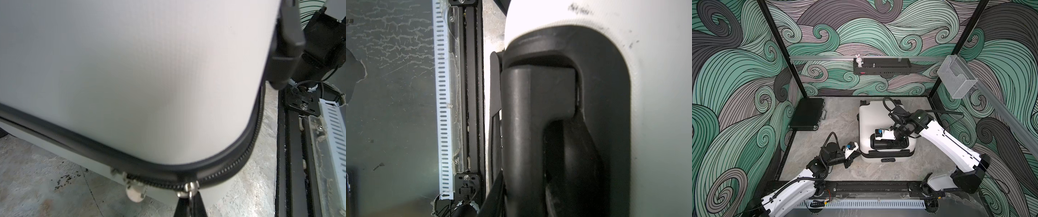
Is the surface at (152, 5) out past 2 centimetres from the camera? Yes or no?
=> yes
How much distance separates the camera from the zipper slider @ (191, 186)? Give it in cm.
=> In this image, the depth of the zipper slider @ (191, 186) is roughly 8.4 centimetres.
What's the 3D distance the zipper slider @ (191, 186) to the surface at (312, 138)? Give it in cm.
=> The segment joining the zipper slider @ (191, 186) and the surface at (312, 138) has a length of 29.9 centimetres.
